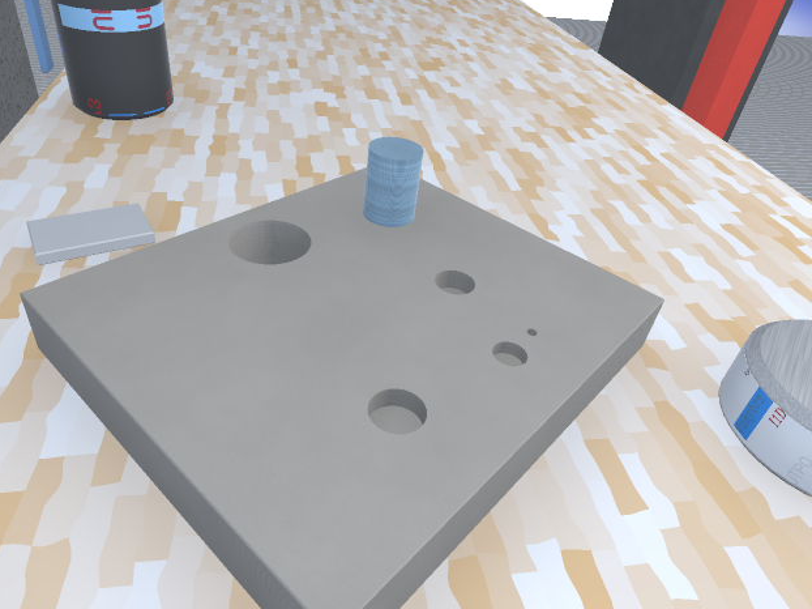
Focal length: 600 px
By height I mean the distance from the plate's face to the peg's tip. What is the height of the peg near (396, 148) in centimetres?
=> 3.7 centimeters
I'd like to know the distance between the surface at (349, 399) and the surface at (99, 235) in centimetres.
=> 18.7 centimeters
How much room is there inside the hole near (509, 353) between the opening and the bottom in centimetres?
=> 0.6 centimeters
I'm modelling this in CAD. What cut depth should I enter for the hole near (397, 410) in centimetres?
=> 0.9 centimeters
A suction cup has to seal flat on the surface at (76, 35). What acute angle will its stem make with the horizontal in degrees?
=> 0°
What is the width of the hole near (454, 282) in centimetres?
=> 1.9 centimeters
